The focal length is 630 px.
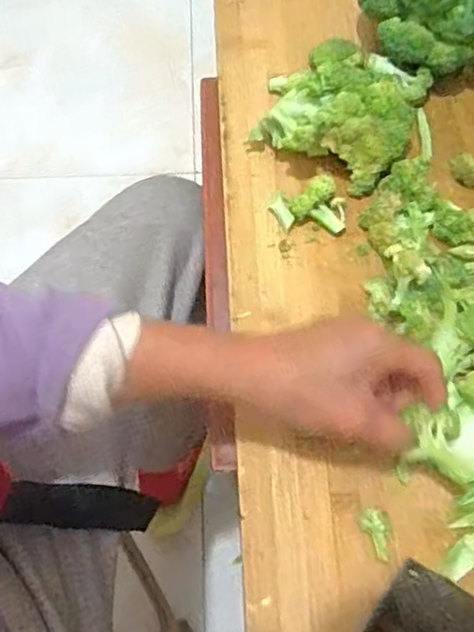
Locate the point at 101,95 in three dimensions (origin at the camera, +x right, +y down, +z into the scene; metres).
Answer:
(-0.254, -0.413, 1.152)

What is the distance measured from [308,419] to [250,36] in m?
0.369

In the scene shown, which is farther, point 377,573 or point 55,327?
point 377,573

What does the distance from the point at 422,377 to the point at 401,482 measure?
104 millimetres

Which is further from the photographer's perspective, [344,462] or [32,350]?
[344,462]

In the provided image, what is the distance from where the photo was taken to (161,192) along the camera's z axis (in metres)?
0.557

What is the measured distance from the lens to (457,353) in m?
0.470

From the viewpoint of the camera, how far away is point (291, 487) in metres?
0.459

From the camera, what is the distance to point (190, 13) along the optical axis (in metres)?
1.249

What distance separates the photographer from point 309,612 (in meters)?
0.429

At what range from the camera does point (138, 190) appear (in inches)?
22.03

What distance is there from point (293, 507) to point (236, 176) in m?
0.261

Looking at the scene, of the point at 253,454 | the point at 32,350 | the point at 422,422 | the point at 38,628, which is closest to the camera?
the point at 32,350

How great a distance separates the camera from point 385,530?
1.445 ft

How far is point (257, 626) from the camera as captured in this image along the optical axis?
430 millimetres

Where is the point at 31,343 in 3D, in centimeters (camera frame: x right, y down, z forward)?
(-10.5, 1.4, 32.0)

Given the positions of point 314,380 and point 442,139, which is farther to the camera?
point 442,139

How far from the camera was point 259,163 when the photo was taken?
20.72 inches

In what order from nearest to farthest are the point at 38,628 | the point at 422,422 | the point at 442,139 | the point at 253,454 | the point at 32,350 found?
the point at 32,350, the point at 38,628, the point at 422,422, the point at 253,454, the point at 442,139

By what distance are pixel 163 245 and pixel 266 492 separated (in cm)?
21.1

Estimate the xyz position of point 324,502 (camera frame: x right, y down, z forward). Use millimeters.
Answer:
(60, 129, 457)

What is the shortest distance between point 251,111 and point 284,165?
0.187ft

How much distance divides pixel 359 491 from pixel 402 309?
0.431ft
